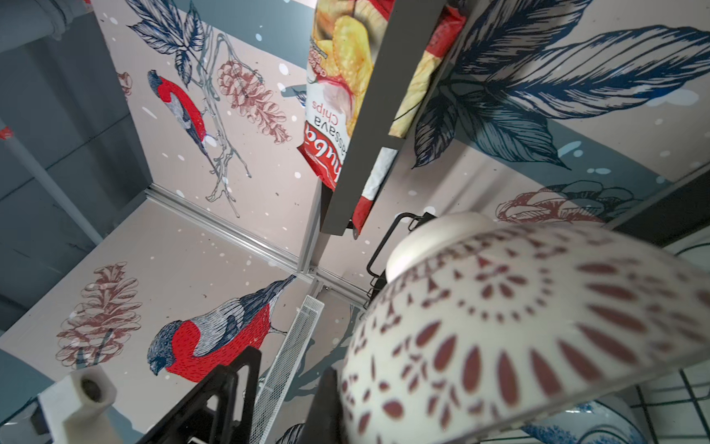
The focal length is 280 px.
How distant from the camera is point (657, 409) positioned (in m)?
0.257

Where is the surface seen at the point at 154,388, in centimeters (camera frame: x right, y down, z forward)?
(-46.0, 35.7, 62.7)

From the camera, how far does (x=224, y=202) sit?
79.1 centimetres

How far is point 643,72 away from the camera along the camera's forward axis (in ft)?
1.034

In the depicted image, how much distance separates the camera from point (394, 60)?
0.230 metres

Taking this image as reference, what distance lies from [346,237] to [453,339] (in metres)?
0.665

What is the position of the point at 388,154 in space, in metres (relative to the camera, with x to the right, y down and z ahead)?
(0.036, -0.070, 0.308)

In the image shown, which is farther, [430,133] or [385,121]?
[430,133]

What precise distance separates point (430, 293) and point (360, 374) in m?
0.024

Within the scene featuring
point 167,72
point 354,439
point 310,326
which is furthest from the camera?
point 310,326

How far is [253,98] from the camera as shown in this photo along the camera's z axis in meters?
0.527

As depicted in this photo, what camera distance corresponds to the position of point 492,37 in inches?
13.48

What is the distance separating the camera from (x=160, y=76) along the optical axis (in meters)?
0.567

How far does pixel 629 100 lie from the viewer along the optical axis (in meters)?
0.336

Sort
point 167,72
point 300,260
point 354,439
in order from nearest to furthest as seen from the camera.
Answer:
point 354,439 → point 167,72 → point 300,260

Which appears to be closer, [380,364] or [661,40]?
[380,364]

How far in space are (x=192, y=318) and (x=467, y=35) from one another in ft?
2.669

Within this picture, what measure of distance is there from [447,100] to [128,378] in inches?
33.42

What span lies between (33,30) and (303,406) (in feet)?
6.540

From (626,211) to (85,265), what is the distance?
114.5 centimetres

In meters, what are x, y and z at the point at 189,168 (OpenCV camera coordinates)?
(-0.449, -0.135, 0.743)

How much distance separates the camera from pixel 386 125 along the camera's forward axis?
280 mm

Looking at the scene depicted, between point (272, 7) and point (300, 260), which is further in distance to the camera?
point (300, 260)
